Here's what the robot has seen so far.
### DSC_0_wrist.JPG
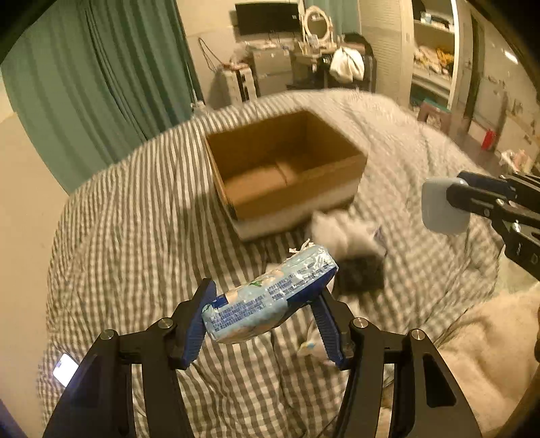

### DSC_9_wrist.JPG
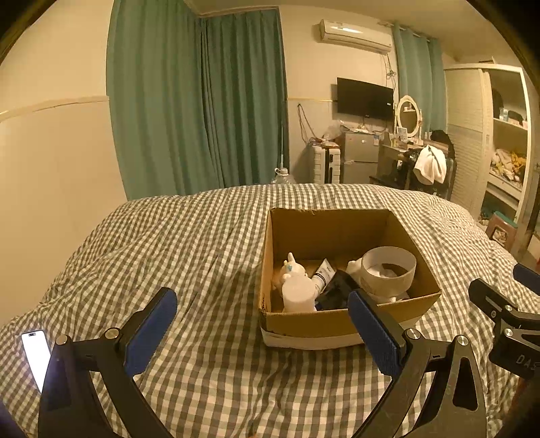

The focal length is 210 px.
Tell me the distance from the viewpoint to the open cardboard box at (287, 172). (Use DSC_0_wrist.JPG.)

0.40 m

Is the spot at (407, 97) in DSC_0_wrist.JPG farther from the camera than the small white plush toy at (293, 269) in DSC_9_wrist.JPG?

yep

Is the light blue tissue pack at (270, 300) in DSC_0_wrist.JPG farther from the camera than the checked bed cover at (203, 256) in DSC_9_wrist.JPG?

nope

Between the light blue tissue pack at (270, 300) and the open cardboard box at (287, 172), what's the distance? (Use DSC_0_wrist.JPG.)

0.35 m

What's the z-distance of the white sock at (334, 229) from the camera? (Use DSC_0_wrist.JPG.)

0.28 m

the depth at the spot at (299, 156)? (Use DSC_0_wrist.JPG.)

0.43 m

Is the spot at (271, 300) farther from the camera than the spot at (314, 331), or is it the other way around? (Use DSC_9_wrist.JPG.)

the spot at (271, 300)

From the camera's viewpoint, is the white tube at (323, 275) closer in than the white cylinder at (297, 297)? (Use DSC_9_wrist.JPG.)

nope

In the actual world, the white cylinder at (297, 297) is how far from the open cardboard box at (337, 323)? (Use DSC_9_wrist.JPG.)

0.05 m

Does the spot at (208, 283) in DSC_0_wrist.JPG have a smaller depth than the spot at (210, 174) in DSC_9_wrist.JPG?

yep

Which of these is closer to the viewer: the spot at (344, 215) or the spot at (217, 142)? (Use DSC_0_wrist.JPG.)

the spot at (344, 215)

